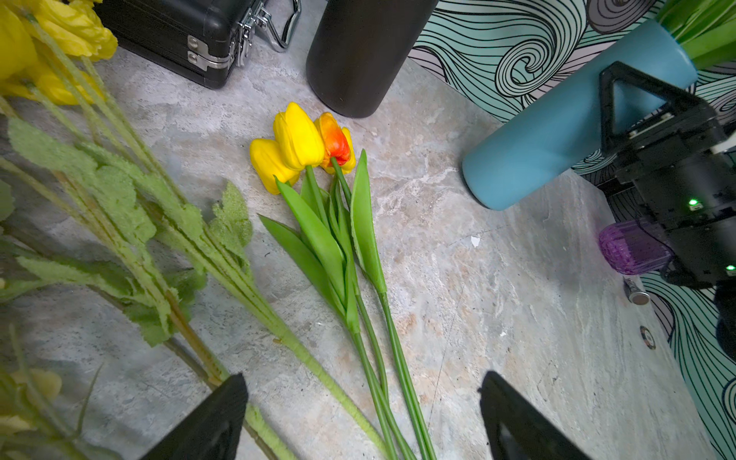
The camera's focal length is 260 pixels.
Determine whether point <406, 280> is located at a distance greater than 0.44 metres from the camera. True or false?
false
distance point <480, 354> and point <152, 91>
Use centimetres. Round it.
about 40 centimetres
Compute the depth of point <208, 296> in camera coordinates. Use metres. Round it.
about 0.18 metres
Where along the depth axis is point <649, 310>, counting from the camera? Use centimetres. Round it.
about 56 centimetres
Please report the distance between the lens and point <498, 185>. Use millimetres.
about 355 millimetres
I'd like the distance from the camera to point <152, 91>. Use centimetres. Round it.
about 22 centimetres
